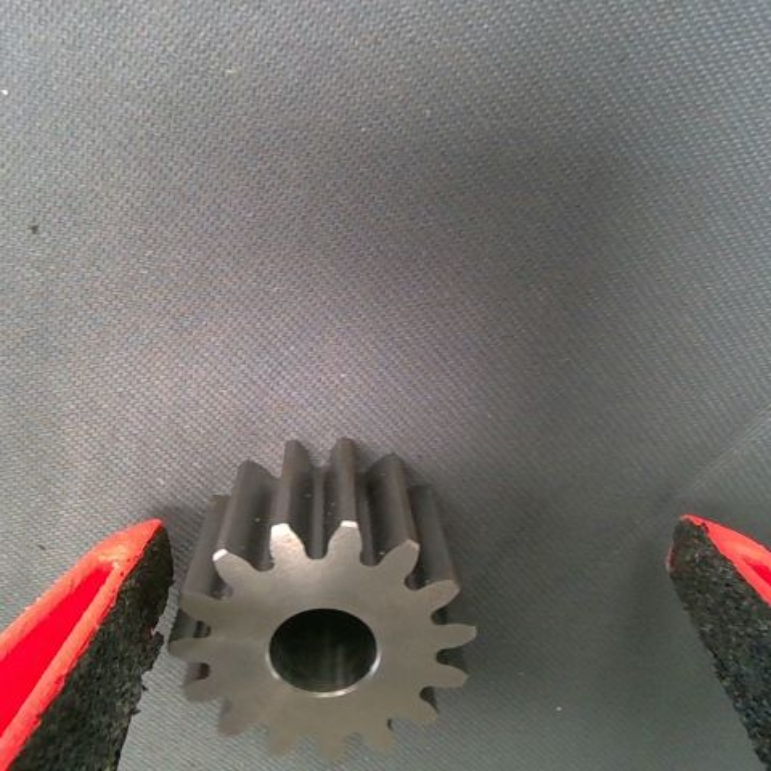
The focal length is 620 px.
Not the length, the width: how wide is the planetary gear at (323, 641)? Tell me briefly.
Probably around 3.8 cm.

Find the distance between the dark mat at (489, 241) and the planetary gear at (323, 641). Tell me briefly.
The distance is about 6.3 cm.

